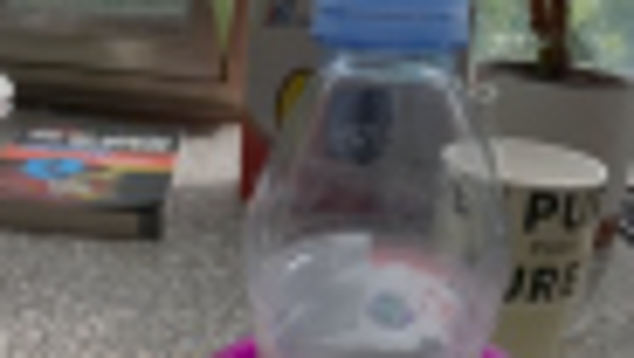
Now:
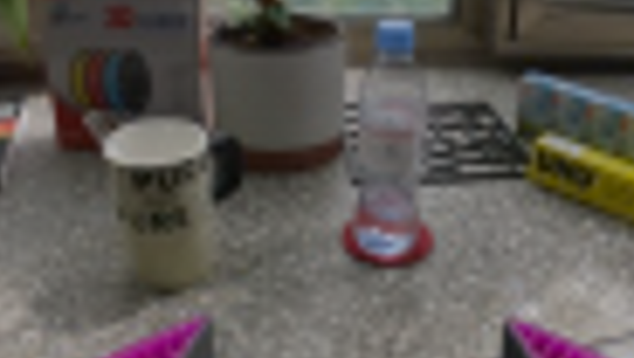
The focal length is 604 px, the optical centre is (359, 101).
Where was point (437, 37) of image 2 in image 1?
out of view
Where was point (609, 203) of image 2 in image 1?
out of view
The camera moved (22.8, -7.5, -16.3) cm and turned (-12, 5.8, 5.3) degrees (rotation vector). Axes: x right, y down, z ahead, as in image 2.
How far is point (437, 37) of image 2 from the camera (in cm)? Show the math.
Same point in image 1: out of view, so can't triangulate
Depth by eye ≈ 108.8 cm
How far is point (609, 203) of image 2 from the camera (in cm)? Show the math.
Same point in image 1: out of view, so can't triangulate
Depth by eye ≈ 63.0 cm
